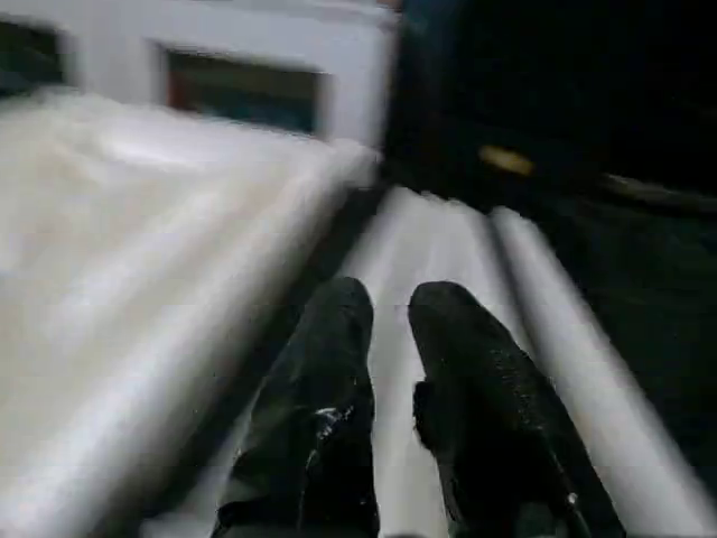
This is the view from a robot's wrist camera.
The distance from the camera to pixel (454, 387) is 85 mm.
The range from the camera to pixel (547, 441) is 70 mm.
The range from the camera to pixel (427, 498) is 181 mm.
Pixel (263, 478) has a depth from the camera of 70 mm.
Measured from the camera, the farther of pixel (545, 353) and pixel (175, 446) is pixel (545, 353).
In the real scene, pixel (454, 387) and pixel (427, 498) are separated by 120 mm, point to point.
